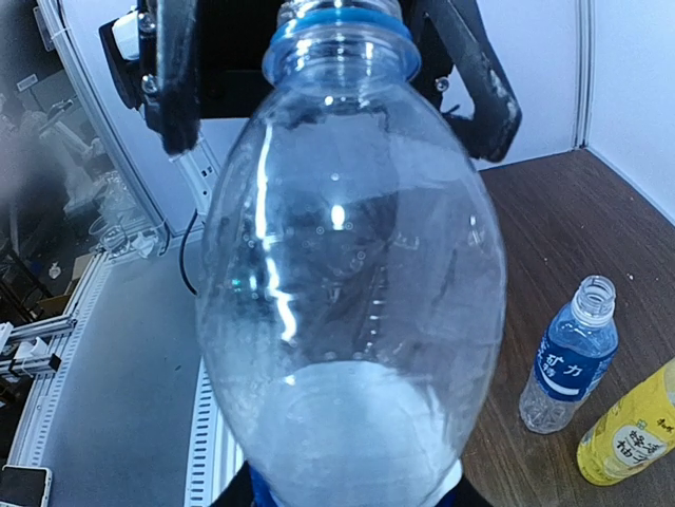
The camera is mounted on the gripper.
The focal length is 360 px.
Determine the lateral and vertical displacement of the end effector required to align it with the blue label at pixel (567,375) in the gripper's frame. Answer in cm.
right 16.8 centimeters, then down 8.8 centimeters
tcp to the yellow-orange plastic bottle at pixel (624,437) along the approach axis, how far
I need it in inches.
around 2.2 inches
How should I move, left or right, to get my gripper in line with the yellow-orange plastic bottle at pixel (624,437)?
right
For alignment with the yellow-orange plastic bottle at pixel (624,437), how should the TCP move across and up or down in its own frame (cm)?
right 21.9 centimeters, then down 12.3 centimeters
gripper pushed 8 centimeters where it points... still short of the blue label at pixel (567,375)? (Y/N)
Y
